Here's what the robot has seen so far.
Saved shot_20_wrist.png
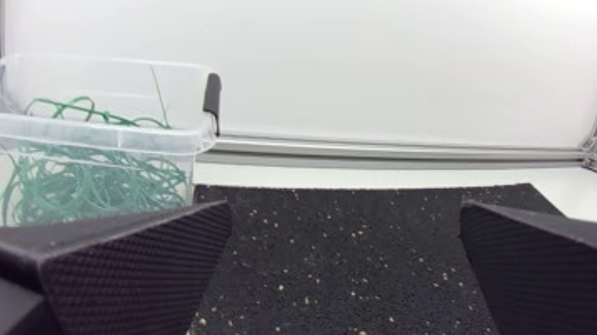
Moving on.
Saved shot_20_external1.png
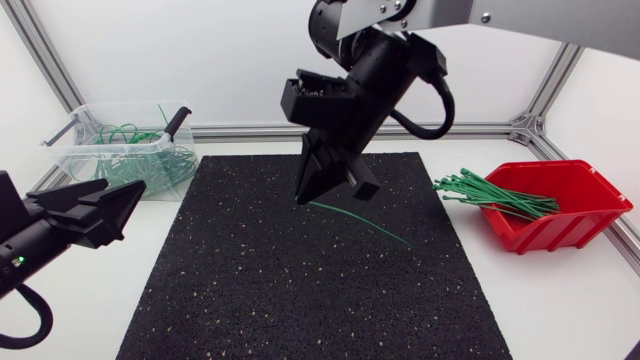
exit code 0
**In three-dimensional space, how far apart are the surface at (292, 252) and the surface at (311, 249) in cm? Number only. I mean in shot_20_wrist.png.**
2.3

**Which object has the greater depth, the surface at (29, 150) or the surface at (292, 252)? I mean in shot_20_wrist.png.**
surface at (292, 252)

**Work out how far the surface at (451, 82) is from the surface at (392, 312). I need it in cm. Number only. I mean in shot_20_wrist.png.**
45.3

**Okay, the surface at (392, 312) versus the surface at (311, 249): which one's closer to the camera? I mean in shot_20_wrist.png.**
surface at (392, 312)

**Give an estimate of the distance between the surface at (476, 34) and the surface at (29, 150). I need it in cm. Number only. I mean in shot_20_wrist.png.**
68.0

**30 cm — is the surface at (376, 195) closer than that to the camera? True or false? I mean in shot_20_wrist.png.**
false

